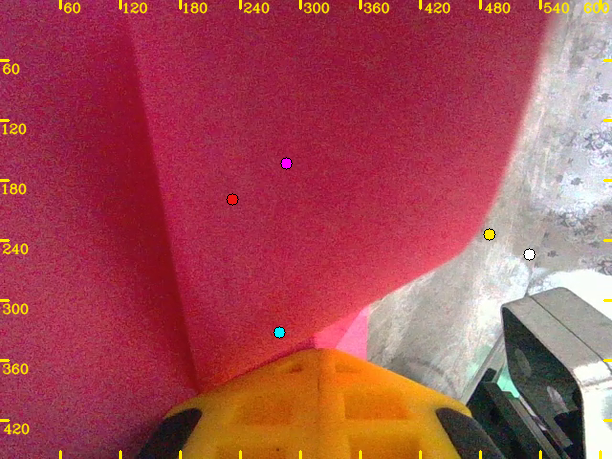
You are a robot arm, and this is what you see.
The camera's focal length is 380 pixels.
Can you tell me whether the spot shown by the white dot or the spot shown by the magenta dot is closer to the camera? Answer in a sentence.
The spot shown by the magenta dot sits closer.

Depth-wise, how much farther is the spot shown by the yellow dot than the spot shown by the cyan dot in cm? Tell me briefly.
14.9 centimeters behind.

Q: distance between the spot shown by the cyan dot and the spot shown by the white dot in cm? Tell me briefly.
Best guess: 44.6 centimeters.

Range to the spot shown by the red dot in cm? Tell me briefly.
Approximately 6.0 centimeters.

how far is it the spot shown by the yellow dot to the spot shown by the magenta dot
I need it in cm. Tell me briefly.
Just about 19.9 centimeters.

